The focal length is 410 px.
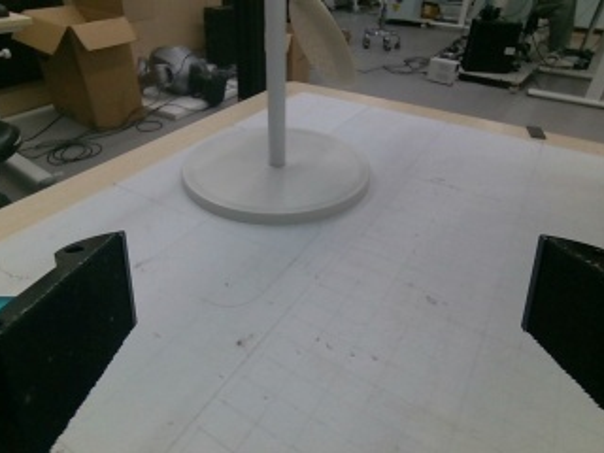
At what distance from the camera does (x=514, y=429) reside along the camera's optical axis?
0.235 meters

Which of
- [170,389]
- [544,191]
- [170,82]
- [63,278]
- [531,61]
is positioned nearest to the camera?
[63,278]

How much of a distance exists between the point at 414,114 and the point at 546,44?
337.1cm

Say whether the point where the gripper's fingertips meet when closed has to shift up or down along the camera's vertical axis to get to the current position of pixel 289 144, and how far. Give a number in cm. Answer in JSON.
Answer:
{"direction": "up", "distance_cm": 11.0}

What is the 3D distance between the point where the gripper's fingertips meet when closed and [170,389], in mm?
179

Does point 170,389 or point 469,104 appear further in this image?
point 469,104

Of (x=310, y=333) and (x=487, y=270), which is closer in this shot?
(x=310, y=333)

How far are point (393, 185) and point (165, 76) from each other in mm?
2376

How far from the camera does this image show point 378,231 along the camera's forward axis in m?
0.387

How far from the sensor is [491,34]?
2.916m

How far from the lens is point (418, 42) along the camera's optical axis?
13.760ft

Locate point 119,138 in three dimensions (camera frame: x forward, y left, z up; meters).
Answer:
(2.062, 0.936, 0.450)

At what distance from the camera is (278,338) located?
10.96 inches

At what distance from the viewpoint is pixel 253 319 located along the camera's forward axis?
11.49 inches

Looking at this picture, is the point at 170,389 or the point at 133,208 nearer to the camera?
the point at 170,389

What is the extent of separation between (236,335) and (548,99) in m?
3.232

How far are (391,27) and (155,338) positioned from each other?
185.75 inches

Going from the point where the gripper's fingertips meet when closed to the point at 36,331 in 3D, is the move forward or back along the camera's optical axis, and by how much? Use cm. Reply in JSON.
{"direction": "back", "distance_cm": 5.3}

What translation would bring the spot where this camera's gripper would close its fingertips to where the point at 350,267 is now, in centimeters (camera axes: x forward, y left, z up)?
(22.9, -3.4, -2.6)

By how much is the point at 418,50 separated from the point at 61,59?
312.9 centimetres

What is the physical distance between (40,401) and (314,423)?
19.5 cm

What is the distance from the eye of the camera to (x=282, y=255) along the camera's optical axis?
35.1 centimetres

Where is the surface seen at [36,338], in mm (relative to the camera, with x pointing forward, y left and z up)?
(61, 41, -17)

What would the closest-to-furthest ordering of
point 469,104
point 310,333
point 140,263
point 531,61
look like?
1. point 310,333
2. point 140,263
3. point 469,104
4. point 531,61

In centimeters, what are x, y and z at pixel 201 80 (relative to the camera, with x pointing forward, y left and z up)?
(243.2, 60.8, 87.8)

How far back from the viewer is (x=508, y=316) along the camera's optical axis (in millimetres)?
306

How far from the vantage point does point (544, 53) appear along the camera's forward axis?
3297 millimetres
